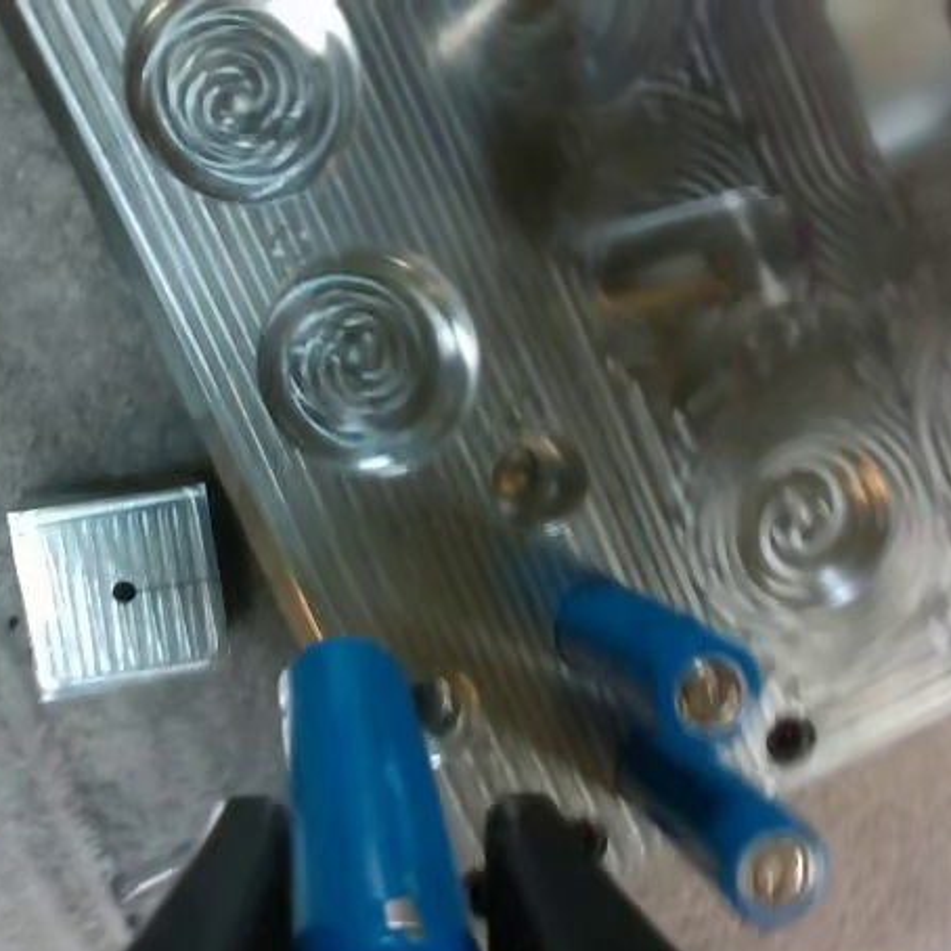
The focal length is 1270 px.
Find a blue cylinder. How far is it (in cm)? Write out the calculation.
Pixel: (746, 838)
Endpoints: (687, 855), (756, 787)
Apparent size = √((756 - 687)² + (855 - 787)²) = 97 px
Physical size ≈ 1.7 cm
Distance from the camera = focal length × physical size / apparent size = 1270 × 1.7 / 97 = 22.3 cm
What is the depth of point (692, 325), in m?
0.238
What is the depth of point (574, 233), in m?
0.232
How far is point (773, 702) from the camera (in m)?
0.251
